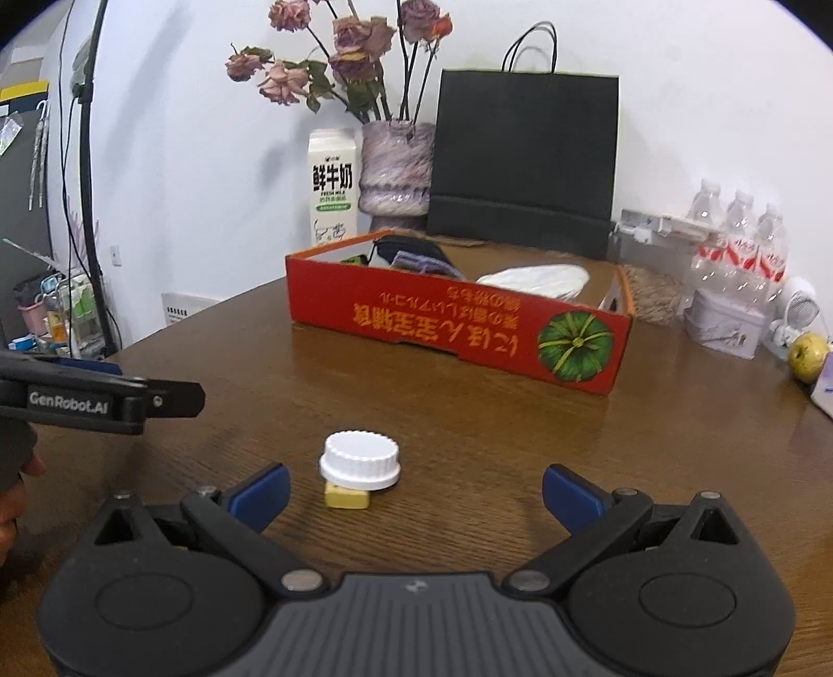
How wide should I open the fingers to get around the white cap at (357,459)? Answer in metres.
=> around 0.039 metres
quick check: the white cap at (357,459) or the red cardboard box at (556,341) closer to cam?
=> the white cap
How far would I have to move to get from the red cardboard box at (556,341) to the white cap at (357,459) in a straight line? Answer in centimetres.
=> around 18.3 centimetres
